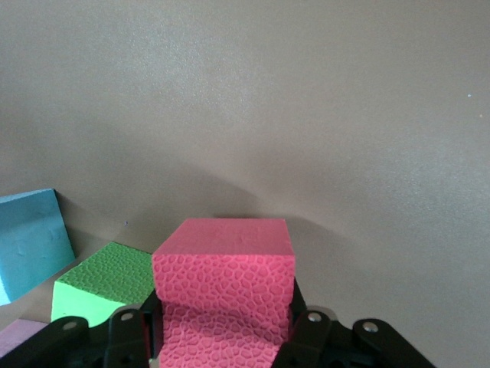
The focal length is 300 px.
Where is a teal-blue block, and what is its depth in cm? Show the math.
Pixel: (36, 251)
Opposite edges: (37, 191), (37, 284)
Size in pixels = 284 - 191 = 93 px
Physical size ~ 6.4 cm
Distance = focal length * physical size / size in pixels = 300 * 6.4 / 93 = 20.6 cm
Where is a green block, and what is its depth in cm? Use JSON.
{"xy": [115, 279], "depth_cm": 18.8}
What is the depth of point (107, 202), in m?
0.220
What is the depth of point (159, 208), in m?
0.217
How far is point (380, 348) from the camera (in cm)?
9.5
